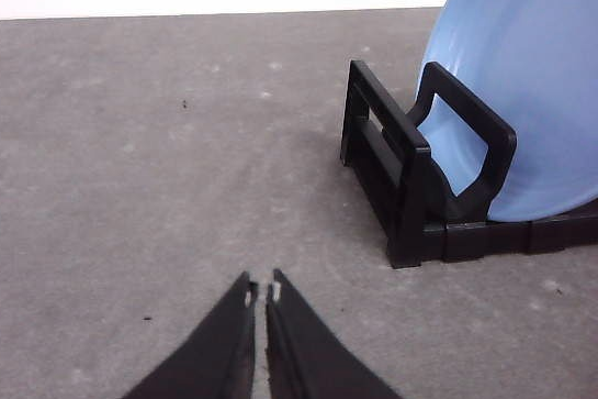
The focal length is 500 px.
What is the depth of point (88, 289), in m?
0.27
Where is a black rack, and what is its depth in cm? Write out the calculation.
Pixel: (430, 222)
Edges: (458, 80), (477, 257)
Size in the image = √((477 − 458)² + (257 − 80)²) = 178 px
True size ≈ 10.5 cm
Distance = focal length × true size / size in the image = 500 × 10.5 / 178 = 29.5 cm
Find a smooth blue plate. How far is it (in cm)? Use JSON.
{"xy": [516, 29], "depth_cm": 32.8}
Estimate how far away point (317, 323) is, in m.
0.10
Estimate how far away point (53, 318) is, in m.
0.26
